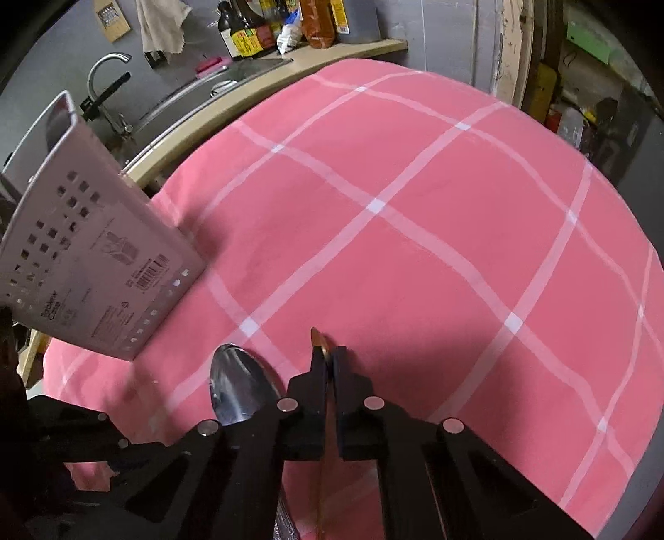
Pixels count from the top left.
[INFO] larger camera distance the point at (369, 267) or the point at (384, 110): point at (384, 110)
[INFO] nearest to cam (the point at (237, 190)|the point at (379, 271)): point at (379, 271)
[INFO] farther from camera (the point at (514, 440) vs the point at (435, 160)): point at (435, 160)
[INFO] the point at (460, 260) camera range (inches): 4.8
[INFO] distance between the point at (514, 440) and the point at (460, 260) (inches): 3.9
